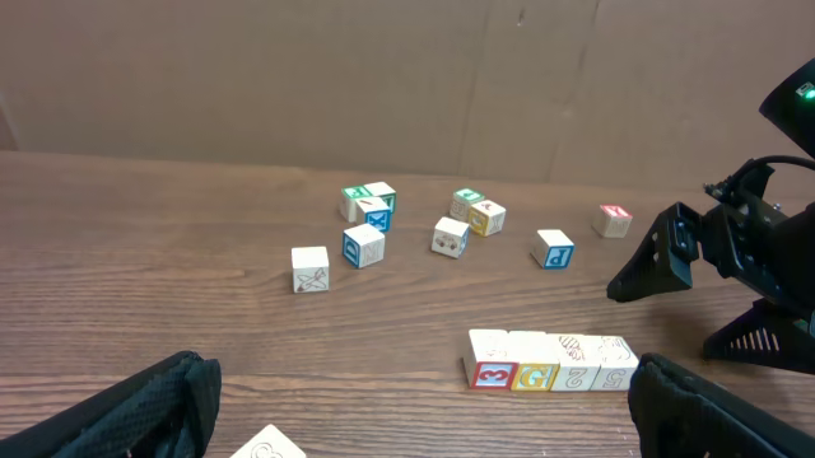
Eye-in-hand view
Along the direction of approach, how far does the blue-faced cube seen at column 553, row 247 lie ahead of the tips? Approximately 31.0 cm.
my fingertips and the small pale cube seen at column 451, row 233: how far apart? It's 34.2 cm.
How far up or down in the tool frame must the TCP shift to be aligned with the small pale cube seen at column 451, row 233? It's 12.1 cm down.
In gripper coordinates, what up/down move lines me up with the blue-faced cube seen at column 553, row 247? It's 13.4 cm down in the gripper's frame.
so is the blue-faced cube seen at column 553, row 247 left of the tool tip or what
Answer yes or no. no
